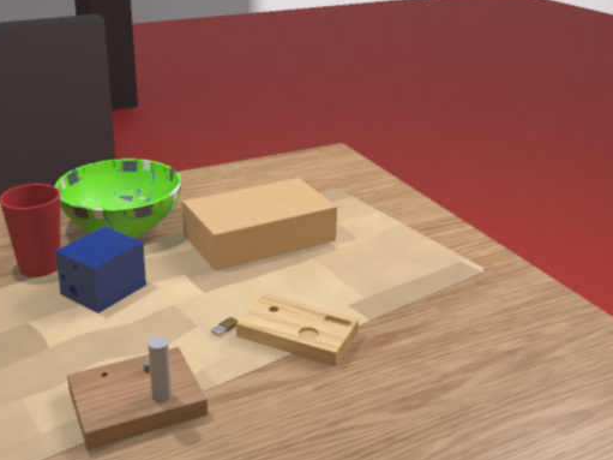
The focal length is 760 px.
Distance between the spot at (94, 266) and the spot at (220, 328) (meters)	0.156
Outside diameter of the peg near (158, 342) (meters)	0.018
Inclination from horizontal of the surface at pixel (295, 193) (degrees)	0
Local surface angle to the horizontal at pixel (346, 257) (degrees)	0
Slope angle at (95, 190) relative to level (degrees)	54
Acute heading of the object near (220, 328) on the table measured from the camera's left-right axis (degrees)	52
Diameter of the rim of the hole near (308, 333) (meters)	0.022
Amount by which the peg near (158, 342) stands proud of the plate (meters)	0.060
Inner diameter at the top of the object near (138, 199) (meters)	0.160
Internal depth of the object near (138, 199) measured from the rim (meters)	0.065
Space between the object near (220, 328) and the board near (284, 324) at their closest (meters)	0.009
